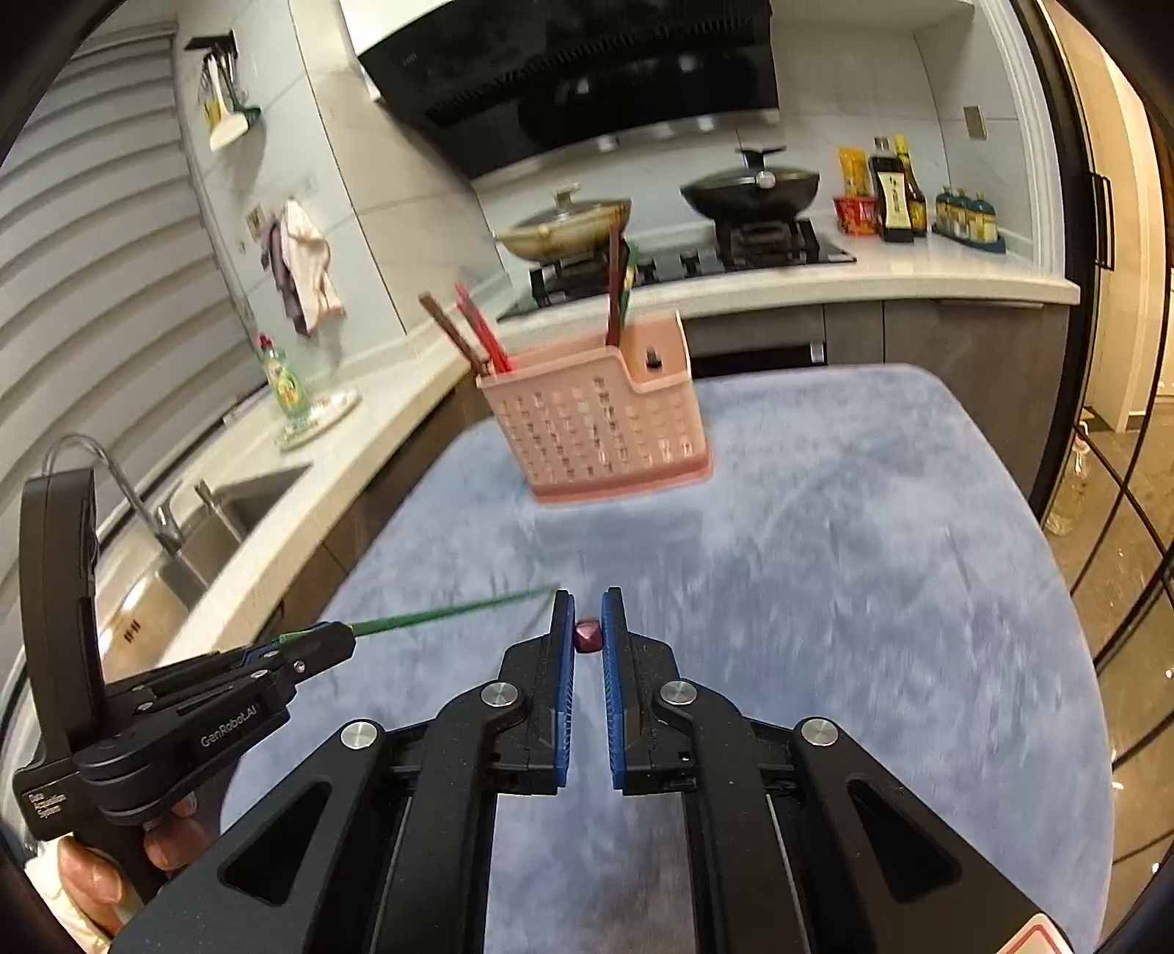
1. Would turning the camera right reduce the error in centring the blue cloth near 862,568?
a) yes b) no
a) yes
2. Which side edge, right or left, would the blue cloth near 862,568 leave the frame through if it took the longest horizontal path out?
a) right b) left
b) left
